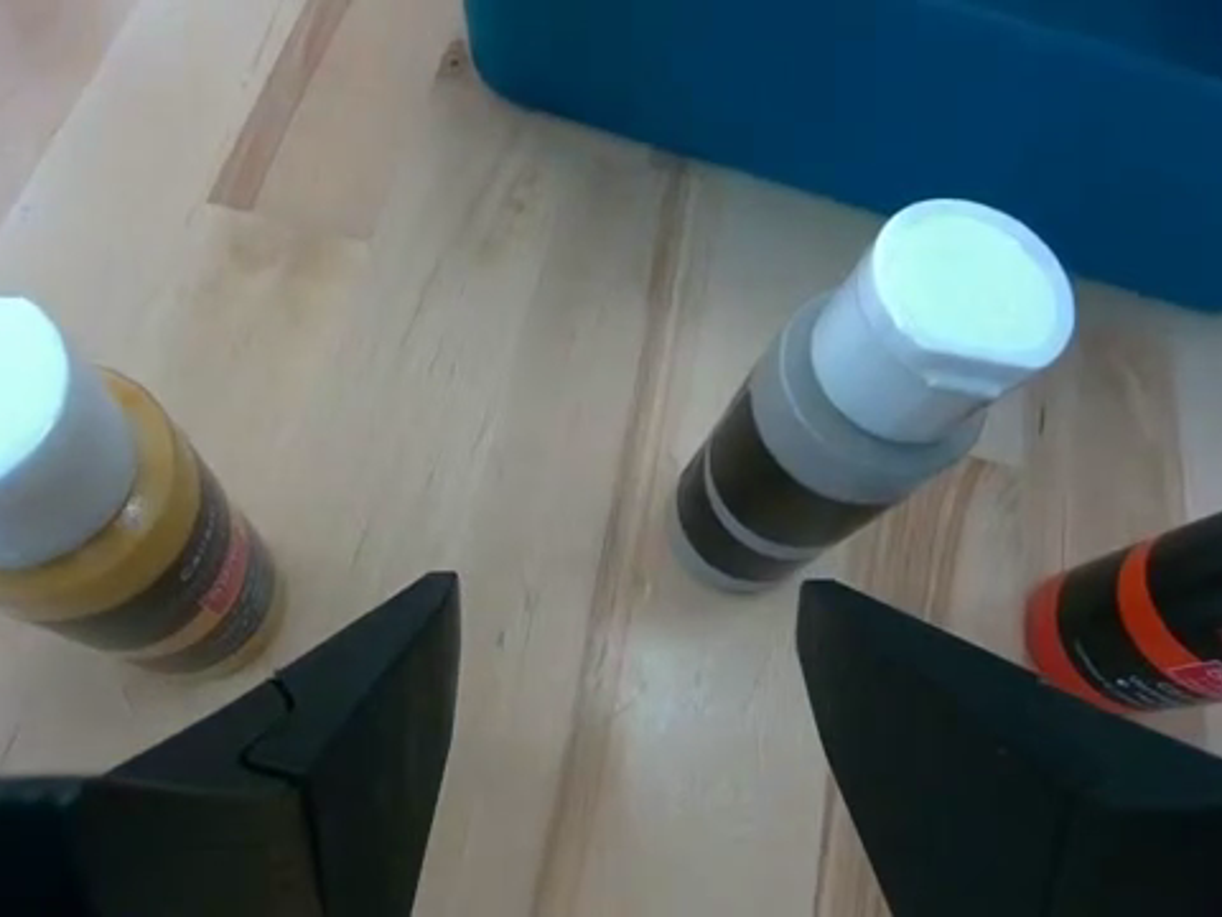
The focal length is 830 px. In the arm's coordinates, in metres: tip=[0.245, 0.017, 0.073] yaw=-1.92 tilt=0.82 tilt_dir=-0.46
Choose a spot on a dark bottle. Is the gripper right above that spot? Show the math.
Dark bottle: pixel (854, 406)
Spot straight below the gripper: (566, 712)
Offset right in the image ≈ 0.029 m
Offset up in the image ≈ 0.025 m
Image right, in the arm's axes = (cos(yaw), sin(yaw)) = (cos(-1.92), sin(-1.92)) = (-0.342, -0.940)
Image up, in the arm's axes = (-sin(yaw), cos(yaw)) = (0.940, -0.342)
Move = offset right × image right + offset up × image up = 0.029 × (-0.342, -0.940) + 0.025 × (0.940, -0.342) = (0.014, -0.036) m
Goal = tip + move = (0.245, 0.017) + (0.014, -0.036) = (0.259, -0.019) m
Length of the move = √(0.014² + (-0.036)²) = 0.039 m
Lined up (within 0.02 m)? 0.039 ≥ 0.02, so no
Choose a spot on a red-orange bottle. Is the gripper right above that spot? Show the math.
Red-orange bottle: pixel (1197, 625)
Spot straight below the gripper: (566, 712)
Offset right in the image ≈ 0.110 m
Offset up in the image ≈ 0.008 m
Image right, in the arm's axes = (cos(yaw), sin(yaw)) = (cos(-1.92), sin(-1.92)) = (-0.342, -0.940)
Image up, in the arm's axes = (-sin(yaw), cos(yaw)) = (0.940, -0.342)
Move = offset right × image right + offset up × image up = 0.110 × (-0.342, -0.940) + 0.008 × (0.940, -0.342) = (-0.030, -0.106) m
Goal = tip + move = (0.245, 0.017) + (-0.030, -0.106) = (0.215, -0.089) m
Length of the move = √((-0.030)² + (-0.106)²) = 0.110 m
Lined up (within 0.02 m)? 0.110 ≥ 0.02, so no
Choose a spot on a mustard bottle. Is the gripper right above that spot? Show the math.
Mustard bottle: pixel (16, 497)
Spot straight below the gripper: (566, 712)
Offset right in the image ≈ -0.069 m
Offset up in the image ≈ 0.003 m
Image right, in the arm's axes = (cos(yaw), sin(yaw)) = (cos(-1.92), sin(-1.92)) = (-0.342, -0.940)
Image up, in the arm's axes = (-sin(yaw), cos(yaw)) = (0.940, -0.342)
Move = offset right × image right + offset up × image up = -0.069 × (-0.342, -0.940) + 0.003 × (0.940, -0.342) = (0.026, 0.064) m
Goal = tip + move = (0.245, 0.017) + (0.026, 0.064) = (0.271, 0.081) m
Length of the move = √(0.026² + 0.064²) = 0.069 m
Lined up (within 0.02 m)? 0.069 ≥ 0.02, so no
